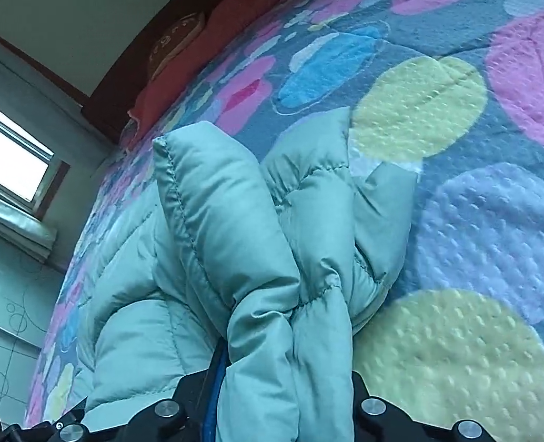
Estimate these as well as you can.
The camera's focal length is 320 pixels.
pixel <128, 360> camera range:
13 cm
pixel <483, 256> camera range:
12 cm
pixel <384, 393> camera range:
11 cm
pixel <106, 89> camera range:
163 cm
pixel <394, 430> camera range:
6 cm
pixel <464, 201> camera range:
14 cm
